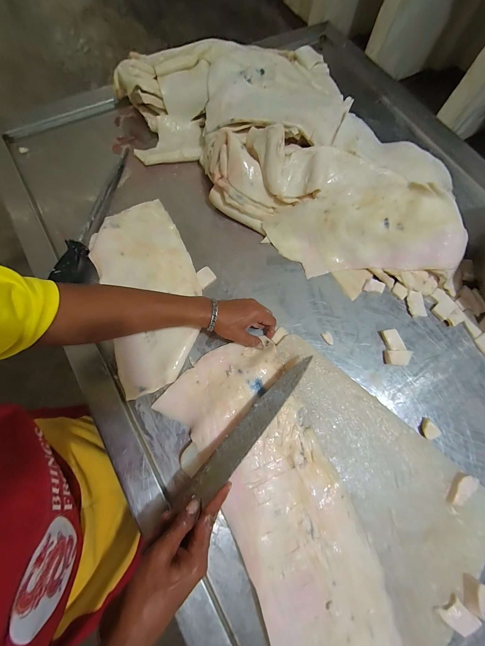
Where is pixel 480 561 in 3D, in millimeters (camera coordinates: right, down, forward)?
(348, 349, 342)

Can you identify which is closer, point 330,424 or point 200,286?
point 330,424

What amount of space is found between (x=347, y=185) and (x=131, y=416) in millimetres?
568

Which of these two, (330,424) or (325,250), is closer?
(330,424)

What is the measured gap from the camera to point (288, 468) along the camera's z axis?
14.76 inches

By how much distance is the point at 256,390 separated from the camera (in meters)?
0.415

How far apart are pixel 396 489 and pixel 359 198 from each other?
19.95 inches

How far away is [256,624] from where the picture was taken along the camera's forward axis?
0.335m

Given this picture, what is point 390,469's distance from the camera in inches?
15.13

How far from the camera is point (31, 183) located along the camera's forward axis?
1.945 feet

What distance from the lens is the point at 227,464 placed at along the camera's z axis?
346 millimetres

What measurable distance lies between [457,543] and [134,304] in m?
0.584

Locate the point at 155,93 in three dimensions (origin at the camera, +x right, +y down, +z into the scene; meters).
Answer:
(-0.194, -0.516, 0.563)

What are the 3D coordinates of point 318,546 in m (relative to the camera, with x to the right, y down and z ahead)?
(0.111, 0.322, 0.343)

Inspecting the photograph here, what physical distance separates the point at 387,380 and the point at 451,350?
5.80 inches

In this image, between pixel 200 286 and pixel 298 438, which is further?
pixel 200 286

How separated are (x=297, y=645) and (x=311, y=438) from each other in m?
0.256

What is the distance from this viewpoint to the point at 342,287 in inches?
20.04

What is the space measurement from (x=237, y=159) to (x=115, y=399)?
48.8 cm

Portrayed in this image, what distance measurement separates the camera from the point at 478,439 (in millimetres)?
410

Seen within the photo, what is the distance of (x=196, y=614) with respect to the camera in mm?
333
